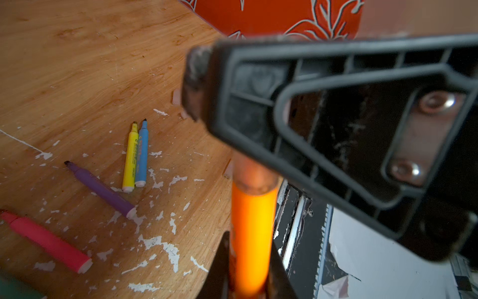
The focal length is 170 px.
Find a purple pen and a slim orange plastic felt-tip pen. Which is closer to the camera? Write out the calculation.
Purple pen: at (85, 177), depth ≈ 24.0 cm
Slim orange plastic felt-tip pen: at (256, 247), depth ≈ 5.8 cm
Comparison: 5.8 < 24.0
Closer: slim orange plastic felt-tip pen
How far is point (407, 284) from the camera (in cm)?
36.4
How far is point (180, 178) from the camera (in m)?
0.30
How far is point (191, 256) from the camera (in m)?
0.25
